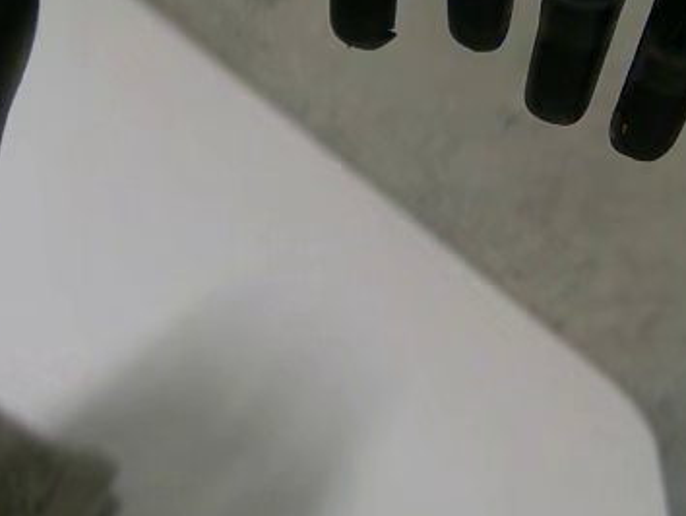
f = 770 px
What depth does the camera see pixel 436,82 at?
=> around 56.8 centimetres
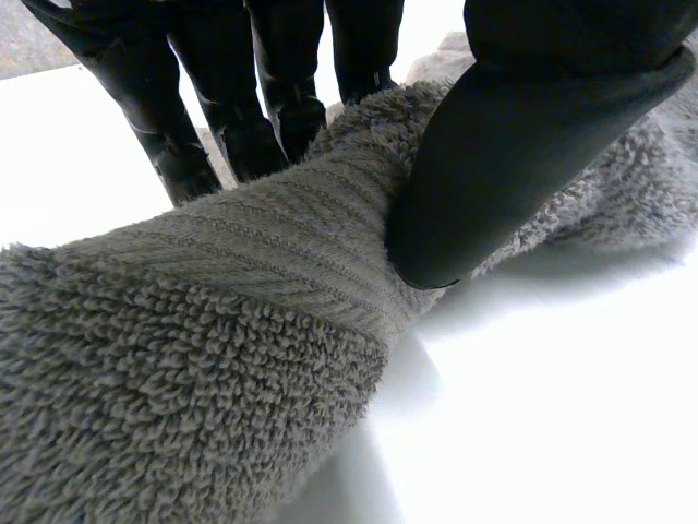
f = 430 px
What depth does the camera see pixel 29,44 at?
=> around 56.8 centimetres
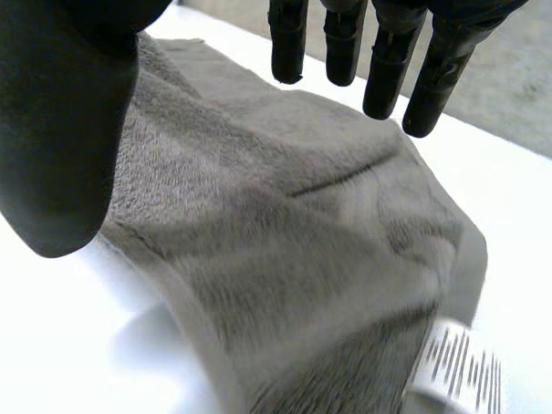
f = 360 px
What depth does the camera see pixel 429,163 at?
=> around 44.2 centimetres
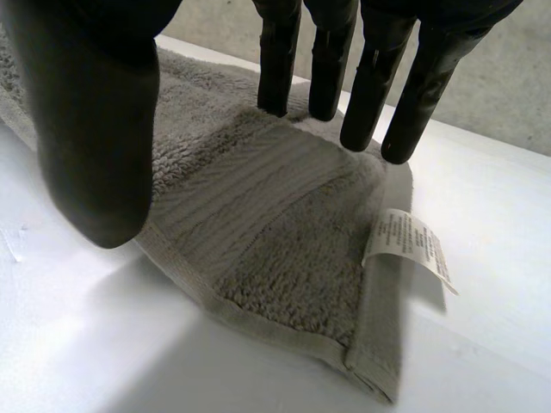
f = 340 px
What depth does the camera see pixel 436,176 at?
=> around 39.3 centimetres
